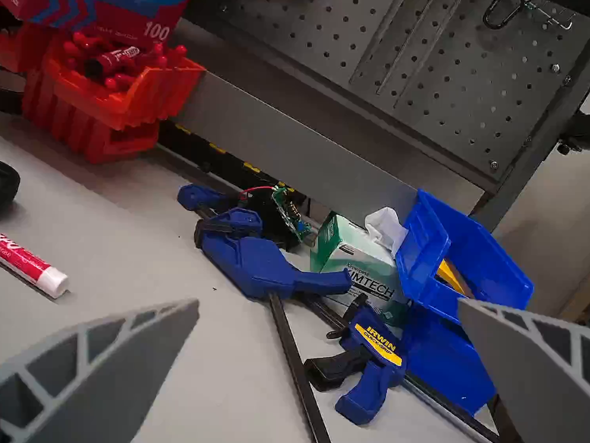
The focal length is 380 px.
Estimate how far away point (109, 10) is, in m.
0.345
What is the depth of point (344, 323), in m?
0.406
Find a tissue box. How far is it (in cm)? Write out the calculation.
Pixel: (344, 243)
Edges: (345, 306), (379, 244)
Span in the image = √((379 - 345)² + (306 - 244)²) = 71 px
Actual span ≈ 8.6 cm
Depth = focal length · actual span / span in the image = 380 · 8.6 / 71 = 46.0 cm
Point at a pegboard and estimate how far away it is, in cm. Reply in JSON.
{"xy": [484, 89], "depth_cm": 49.4}
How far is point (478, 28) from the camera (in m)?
0.473
